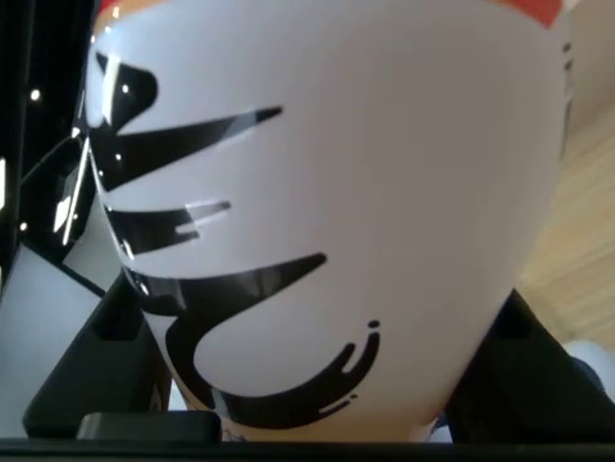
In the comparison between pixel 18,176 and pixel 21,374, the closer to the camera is pixel 21,374.
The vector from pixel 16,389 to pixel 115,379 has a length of 81.7 centimetres.
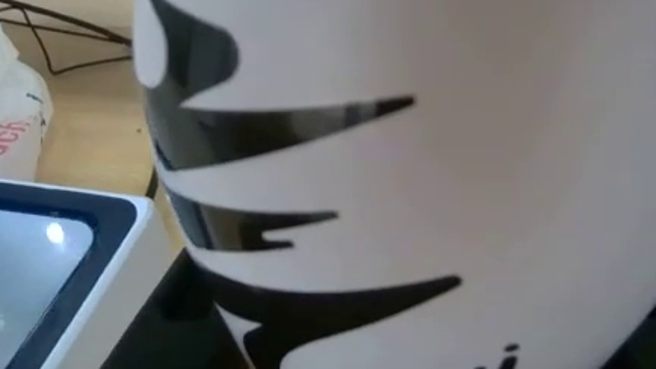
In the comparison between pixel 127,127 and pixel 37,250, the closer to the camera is pixel 37,250.
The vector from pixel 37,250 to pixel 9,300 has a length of 2.1 centimetres.
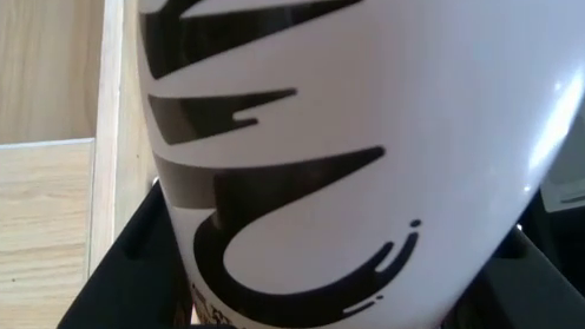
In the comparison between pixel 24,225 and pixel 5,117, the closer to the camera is pixel 24,225.
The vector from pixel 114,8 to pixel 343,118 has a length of 39.4 centimetres.
